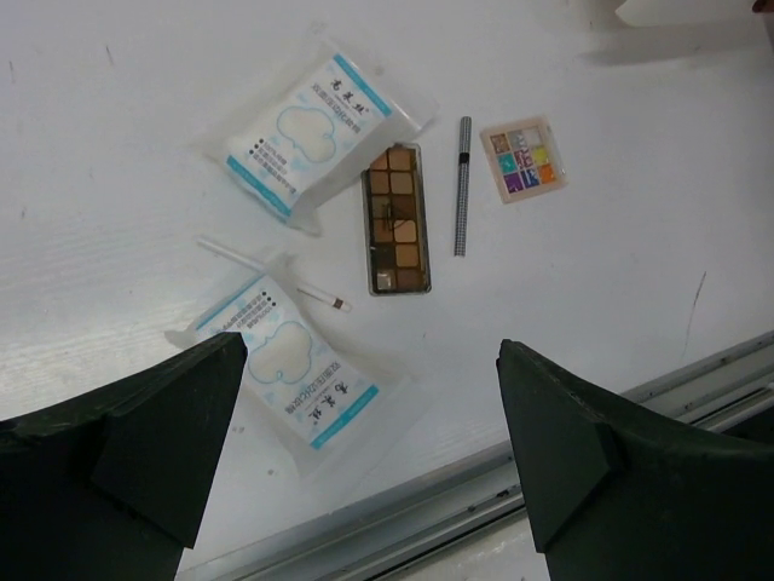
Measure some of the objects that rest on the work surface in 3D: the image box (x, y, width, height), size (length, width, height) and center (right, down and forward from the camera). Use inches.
1. white cotton pad package: [206, 24, 232, 211], [6.9, 4.7, 1.5], [-1.9, -5.4, 14.9] in

